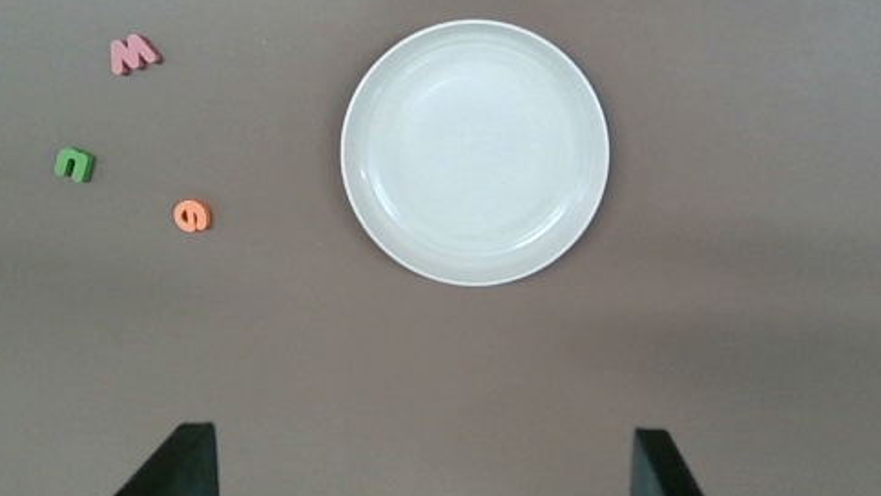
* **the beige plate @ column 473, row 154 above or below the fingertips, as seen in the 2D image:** above
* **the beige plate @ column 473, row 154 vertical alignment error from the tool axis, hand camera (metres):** up by 0.041
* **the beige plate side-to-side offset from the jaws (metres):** right by 0.012
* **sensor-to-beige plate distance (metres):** 0.542
